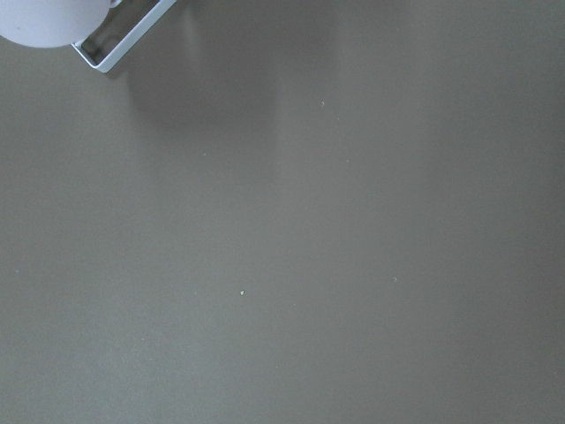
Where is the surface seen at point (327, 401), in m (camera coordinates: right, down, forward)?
(0.036, 0.152, 0.334)

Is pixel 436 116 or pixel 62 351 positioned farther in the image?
pixel 62 351

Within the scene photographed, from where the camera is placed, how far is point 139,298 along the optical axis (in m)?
0.34

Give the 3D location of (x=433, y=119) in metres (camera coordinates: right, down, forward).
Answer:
(0.113, -0.071, 0.309)

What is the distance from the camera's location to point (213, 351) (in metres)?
0.34

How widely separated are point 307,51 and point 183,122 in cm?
11.1

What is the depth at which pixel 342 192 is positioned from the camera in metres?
0.32

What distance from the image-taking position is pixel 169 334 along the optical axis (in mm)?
340

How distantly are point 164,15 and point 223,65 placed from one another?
0.199ft

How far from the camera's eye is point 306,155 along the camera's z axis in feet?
1.04

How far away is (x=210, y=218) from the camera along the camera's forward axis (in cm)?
32.9

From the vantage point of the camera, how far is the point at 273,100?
0.32 meters

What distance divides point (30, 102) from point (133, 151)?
9.6 centimetres

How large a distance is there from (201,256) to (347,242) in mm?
117

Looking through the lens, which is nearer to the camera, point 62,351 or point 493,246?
point 493,246

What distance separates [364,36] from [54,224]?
0.29 meters

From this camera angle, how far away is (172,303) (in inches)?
13.30

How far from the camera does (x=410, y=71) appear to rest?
0.31 meters

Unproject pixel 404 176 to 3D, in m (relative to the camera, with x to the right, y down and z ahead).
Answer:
(0.093, -0.029, 0.314)

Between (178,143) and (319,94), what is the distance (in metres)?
0.12
